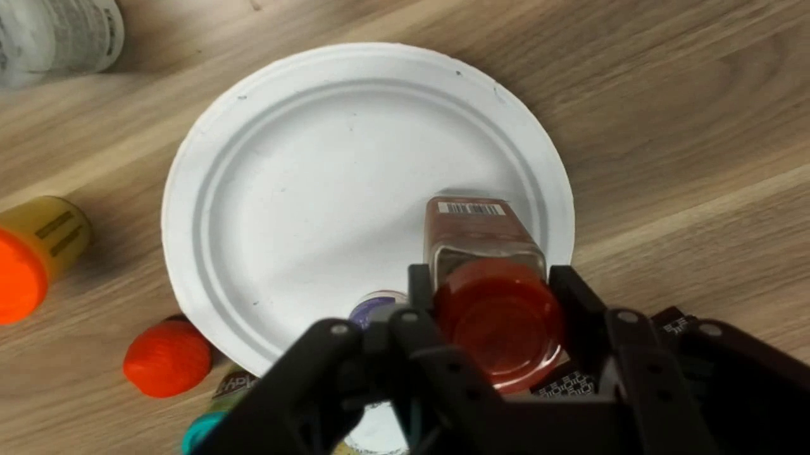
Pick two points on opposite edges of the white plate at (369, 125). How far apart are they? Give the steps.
Real size ~ 20.0 cm
Edges: (165, 255), (536, 120)
Size in the image = sqrt((536 - 165)**2 + (255 - 120)**2) = 395 px
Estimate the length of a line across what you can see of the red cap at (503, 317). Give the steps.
Real size ~ 4.3 cm
Edges: (457, 269), (552, 368)
Size in the image = sqrt((552 - 457)**2 + (368 - 269)**2) = 137 px
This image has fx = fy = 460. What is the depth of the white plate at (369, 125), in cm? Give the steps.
Depth = focal length * real size / size in the image = 460 * 20.0 / 395 = 23.3 cm
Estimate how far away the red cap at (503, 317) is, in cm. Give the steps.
Depth = focal length * real size / size in the image = 460 * 4.3 / 137 = 14.4 cm
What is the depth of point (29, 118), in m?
0.23
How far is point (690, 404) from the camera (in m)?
0.09
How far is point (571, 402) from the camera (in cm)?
9.6
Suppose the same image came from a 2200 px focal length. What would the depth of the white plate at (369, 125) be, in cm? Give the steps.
Depth = focal length * real size / size in the image = 2200 * 20.0 / 395 = 111.4 cm
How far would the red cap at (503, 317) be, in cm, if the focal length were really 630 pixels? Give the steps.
Depth = focal length * real size / size in the image = 630 * 4.3 / 137 = 19.8 cm
